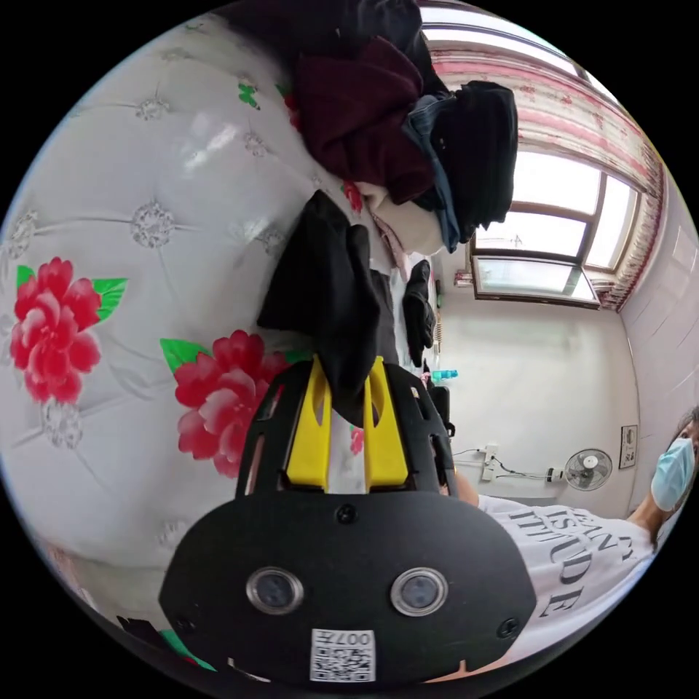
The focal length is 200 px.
[request] How much further from the camera does the spot at pixel (280, 341) appear to be than the spot at pixel (186, 319) (cm)?
[reply] 9.6
[request] the spot at pixel (255, 404) further from lens than the spot at pixel (472, 318)
(yes/no)
[reply] no
[request] Is the gap between the camera and the spot at pixel (515, 320) smaller than 140cm? (yes/no)
[reply] no
[request] The spot at pixel (472, 318) and the spot at pixel (515, 320): distance (cm)?
[reply] 54.4
[request] So how far away from us is the spot at pixel (530, 340) in this picture (cm)?
[reply] 176.8
[request] How far is it from the spot at pixel (530, 340) over to the spot at pixel (186, 319) (cm)?
[reply] 267.9
